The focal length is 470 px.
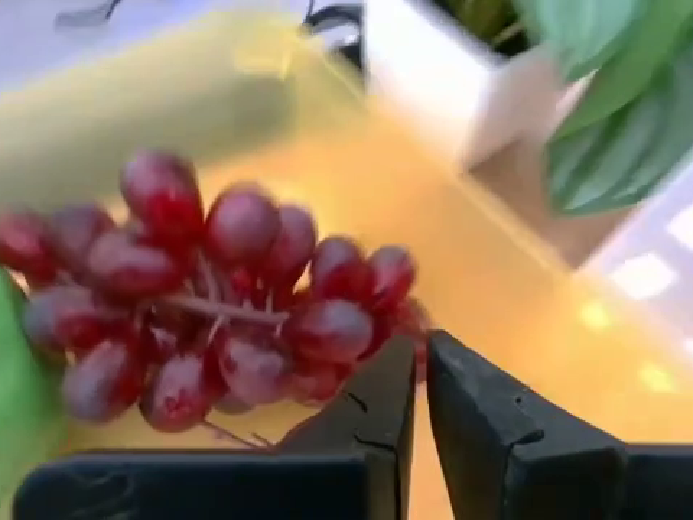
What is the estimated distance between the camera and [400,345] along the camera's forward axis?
0.310 feet

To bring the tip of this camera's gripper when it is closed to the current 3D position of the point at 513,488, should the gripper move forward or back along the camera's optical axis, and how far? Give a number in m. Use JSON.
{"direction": "back", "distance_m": 0.051}

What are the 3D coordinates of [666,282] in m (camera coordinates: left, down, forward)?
(-0.066, 0.005, 0.092)

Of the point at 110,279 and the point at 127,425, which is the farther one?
the point at 127,425

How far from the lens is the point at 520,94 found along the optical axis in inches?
5.69

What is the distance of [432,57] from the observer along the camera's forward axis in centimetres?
15.4

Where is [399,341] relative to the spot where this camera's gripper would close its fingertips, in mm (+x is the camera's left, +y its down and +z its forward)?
(6, -3, -11)

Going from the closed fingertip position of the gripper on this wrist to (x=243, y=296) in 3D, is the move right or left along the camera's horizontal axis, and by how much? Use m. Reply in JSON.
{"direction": "left", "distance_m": 0.043}

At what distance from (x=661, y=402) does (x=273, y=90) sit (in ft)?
0.49

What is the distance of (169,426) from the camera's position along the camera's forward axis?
11.6cm

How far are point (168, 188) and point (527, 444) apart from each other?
0.10 metres

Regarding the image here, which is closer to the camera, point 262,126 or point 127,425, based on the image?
point 127,425

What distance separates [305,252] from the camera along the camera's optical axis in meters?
0.12

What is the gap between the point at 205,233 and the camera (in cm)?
11.8

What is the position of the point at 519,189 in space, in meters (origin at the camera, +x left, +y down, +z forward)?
(-0.071, -0.029, 0.188)

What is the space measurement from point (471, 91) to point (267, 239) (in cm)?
8.2

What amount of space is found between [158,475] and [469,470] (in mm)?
56

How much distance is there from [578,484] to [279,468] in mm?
28

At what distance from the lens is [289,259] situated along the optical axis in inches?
4.83

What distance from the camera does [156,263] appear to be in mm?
114

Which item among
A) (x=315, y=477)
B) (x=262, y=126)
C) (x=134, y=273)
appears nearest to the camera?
(x=315, y=477)

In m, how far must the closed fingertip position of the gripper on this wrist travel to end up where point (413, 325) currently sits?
0.03

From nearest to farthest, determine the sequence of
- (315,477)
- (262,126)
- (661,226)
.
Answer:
(315,477), (661,226), (262,126)

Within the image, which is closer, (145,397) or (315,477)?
(315,477)

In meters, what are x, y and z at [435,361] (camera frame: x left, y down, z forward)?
(-0.019, 0.021, 0.096)

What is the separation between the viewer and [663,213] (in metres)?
0.09

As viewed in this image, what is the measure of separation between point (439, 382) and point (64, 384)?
0.288 feet
